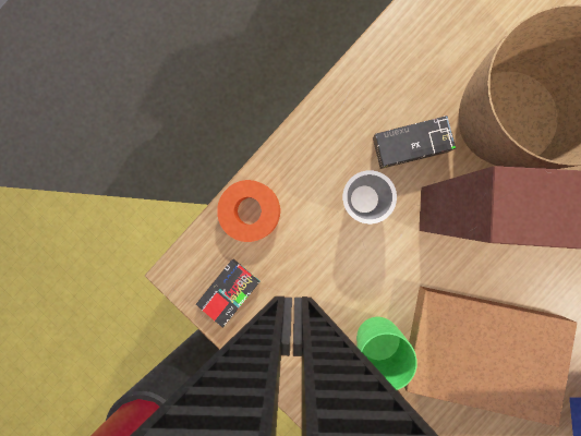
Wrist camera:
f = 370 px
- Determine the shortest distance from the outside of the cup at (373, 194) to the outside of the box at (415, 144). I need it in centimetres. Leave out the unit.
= 1.6
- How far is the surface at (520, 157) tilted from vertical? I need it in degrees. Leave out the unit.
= 1
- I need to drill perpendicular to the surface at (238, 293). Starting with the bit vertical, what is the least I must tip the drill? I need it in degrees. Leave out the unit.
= 0
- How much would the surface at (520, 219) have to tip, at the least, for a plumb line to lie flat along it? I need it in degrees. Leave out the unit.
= 90
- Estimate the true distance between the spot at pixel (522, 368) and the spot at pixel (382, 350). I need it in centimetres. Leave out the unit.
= 14.4
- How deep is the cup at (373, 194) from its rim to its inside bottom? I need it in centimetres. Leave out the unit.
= 5.2
